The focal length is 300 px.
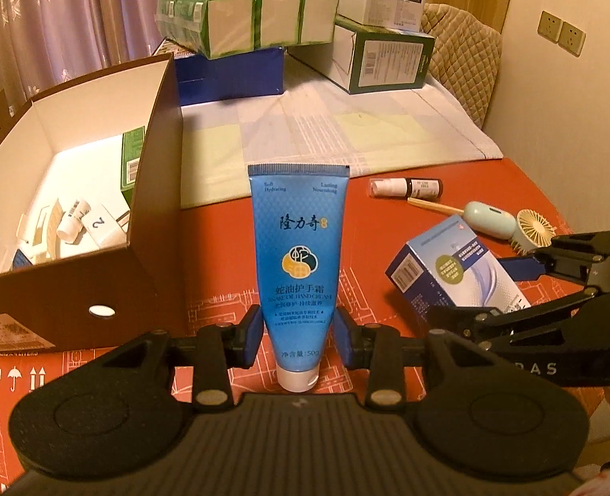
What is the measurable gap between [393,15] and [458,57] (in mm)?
374

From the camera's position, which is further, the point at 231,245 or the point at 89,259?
the point at 231,245

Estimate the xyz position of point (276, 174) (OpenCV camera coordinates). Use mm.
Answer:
(-12, -30, 121)

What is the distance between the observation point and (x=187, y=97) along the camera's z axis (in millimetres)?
422

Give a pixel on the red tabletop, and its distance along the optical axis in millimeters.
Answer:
[387, 226], 301 millimeters

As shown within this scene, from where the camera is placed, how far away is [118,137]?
0.370 m

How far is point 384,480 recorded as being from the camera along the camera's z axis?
0.038 metres

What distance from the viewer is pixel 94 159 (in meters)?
0.337

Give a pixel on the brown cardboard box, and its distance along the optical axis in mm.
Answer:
(80, 282), 127 mm

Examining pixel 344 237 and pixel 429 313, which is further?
pixel 344 237

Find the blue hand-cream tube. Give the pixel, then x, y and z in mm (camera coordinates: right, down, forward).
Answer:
(300, 262), at (-2, 7, 137)

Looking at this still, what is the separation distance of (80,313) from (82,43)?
1534 mm

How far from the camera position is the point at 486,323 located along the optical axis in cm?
12.7

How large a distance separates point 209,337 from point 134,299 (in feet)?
0.309

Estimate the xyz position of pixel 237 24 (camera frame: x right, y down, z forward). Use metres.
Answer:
(-0.095, -0.317, 0.327)

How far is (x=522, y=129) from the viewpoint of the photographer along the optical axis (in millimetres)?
734

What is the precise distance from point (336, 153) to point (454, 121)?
28.1cm

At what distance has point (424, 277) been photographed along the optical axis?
0.179m

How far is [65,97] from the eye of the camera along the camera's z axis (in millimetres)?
283

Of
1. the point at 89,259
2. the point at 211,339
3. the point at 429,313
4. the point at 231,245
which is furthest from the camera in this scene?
the point at 231,245
